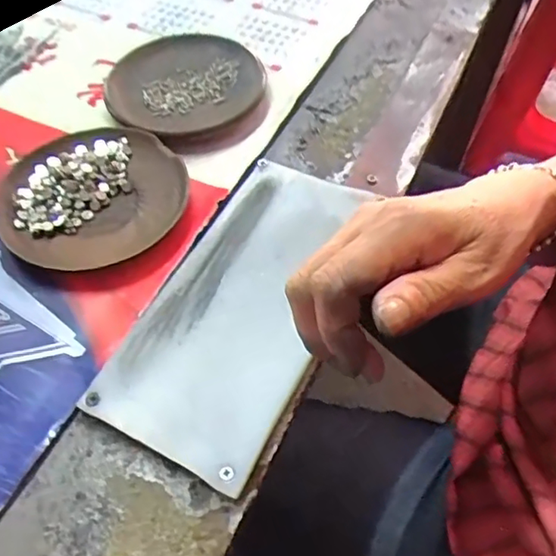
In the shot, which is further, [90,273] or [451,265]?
[90,273]

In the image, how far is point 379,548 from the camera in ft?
1.215

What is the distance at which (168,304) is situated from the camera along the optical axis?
0.326 meters

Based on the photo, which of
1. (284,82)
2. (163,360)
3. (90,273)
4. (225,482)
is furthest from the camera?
(284,82)

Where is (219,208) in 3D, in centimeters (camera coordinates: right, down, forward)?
(-3.7, -4.4, 36.8)

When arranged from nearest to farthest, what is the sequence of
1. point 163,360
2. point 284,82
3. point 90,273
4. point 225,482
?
point 225,482
point 163,360
point 90,273
point 284,82

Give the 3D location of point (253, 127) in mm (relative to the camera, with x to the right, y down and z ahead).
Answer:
(-17, -106, 409)

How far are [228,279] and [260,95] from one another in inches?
6.23

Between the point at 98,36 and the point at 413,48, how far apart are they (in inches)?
9.85

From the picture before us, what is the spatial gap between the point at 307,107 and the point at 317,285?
22.6cm

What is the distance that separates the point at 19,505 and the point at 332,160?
0.912 feet

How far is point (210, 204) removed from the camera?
370mm

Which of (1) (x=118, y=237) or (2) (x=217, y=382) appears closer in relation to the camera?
(2) (x=217, y=382)

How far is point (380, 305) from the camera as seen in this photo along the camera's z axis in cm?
22.4

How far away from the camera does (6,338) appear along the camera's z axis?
32.3 centimetres

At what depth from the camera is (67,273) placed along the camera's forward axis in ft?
1.092

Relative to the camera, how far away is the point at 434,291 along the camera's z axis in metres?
0.233

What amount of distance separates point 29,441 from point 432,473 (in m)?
0.262

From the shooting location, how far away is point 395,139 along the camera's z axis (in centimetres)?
41.0

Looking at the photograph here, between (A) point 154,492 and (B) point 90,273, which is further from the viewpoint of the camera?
(B) point 90,273

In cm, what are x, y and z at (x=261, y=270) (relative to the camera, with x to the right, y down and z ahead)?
(-0.9, -0.4, 33.9)

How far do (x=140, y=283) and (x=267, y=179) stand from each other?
10.6 centimetres

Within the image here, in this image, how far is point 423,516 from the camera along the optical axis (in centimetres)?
37.5
